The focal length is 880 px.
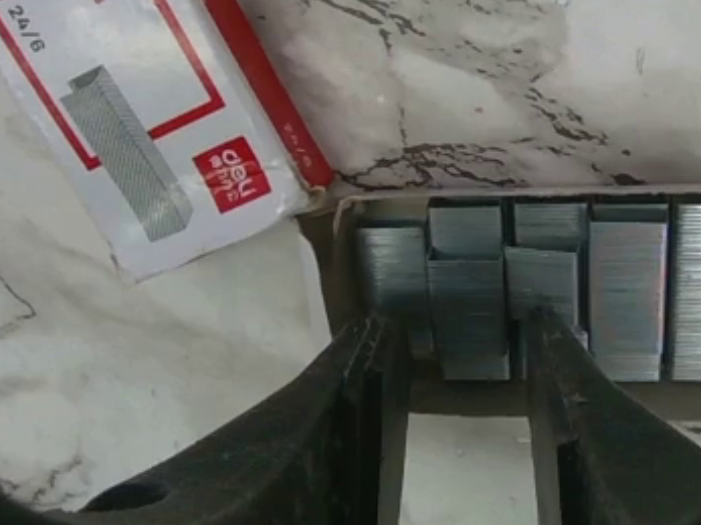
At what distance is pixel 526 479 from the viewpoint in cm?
17.5

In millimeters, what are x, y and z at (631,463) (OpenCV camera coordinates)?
(26, 19, 79)

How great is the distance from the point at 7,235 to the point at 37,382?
33mm

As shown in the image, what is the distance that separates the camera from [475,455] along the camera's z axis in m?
0.175

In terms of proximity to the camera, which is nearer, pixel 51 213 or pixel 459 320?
pixel 459 320

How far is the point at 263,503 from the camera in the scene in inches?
2.84

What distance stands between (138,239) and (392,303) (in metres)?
0.043

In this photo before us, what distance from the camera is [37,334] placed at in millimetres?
185

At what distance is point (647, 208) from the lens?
0.133 metres

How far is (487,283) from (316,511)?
0.071m

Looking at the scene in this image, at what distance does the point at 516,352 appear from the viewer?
0.153 metres

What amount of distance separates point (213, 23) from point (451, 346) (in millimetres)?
67

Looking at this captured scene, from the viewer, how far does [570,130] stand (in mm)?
142

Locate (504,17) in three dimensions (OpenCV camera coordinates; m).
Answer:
(0.025, -0.039, 0.136)

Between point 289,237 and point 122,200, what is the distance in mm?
30

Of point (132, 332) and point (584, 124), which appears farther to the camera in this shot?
point (132, 332)

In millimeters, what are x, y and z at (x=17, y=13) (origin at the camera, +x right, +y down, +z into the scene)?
(-49, -37, 138)

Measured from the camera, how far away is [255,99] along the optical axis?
0.447ft

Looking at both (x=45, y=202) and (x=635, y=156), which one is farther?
(x=45, y=202)

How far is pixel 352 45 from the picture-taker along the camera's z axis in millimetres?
144

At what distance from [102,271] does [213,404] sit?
0.034 metres
